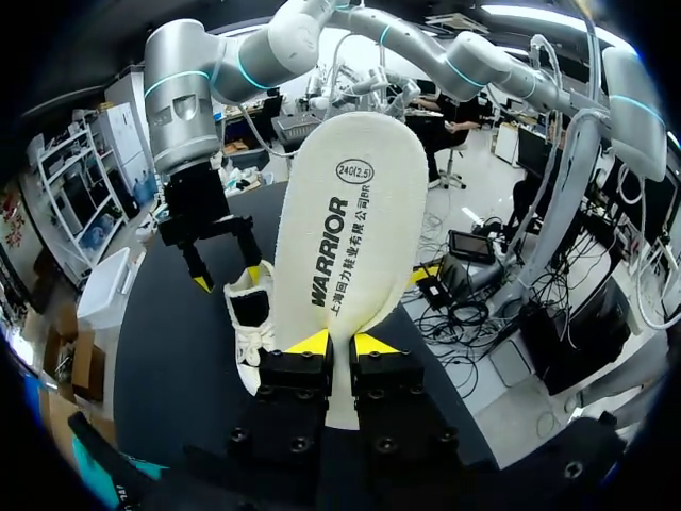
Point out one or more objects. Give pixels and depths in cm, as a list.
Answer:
- shoe (250, 320): 29.1 cm

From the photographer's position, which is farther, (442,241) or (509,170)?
(509,170)

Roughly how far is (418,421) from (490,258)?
1192 mm

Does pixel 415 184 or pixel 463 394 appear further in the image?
pixel 463 394

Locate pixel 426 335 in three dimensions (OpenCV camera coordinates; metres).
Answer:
(0.405, 0.414, 0.983)

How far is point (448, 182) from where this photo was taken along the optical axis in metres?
2.252

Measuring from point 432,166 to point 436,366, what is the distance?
2230 millimetres

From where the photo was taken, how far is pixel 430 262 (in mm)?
1439

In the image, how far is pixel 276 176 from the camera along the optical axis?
7.750ft

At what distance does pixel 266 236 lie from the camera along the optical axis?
0.553 m

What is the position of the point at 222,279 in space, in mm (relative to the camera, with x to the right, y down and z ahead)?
(-271, 66, 457)

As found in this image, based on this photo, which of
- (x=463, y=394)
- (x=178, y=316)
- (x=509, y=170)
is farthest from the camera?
(x=509, y=170)

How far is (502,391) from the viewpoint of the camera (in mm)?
708

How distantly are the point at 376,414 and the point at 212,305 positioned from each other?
0.455 m

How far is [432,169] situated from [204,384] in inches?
95.86

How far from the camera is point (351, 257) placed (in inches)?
3.95

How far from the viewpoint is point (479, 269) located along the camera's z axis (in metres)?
0.979

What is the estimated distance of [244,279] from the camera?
1.048 ft
